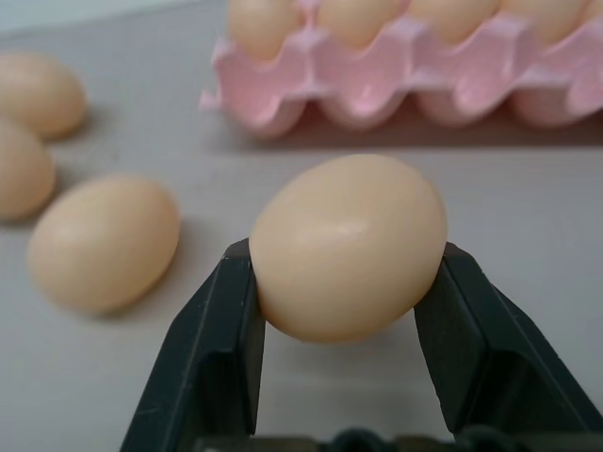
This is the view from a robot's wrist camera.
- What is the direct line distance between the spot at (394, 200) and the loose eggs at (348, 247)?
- The estimated distance from the loose eggs at (348, 247) to the spot at (394, 200) is 0.014 m.
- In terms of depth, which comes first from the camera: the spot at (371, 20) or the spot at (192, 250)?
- Looking at the spot at (371, 20) and the spot at (192, 250), the camera sits closer to the spot at (192, 250).
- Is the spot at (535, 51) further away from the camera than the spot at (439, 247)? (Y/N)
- Y
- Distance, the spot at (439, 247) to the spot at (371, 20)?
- The direct distance between the spot at (439, 247) and the spot at (371, 20) works out to 0.145 m.
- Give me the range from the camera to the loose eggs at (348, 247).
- The depth of the loose eggs at (348, 247) is 0.070 m.
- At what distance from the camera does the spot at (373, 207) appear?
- The distance between the lens and the spot at (373, 207) is 0.074 m.
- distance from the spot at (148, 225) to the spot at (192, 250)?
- distance from the spot at (148, 225) to the spot at (192, 250) is roughly 0.026 m
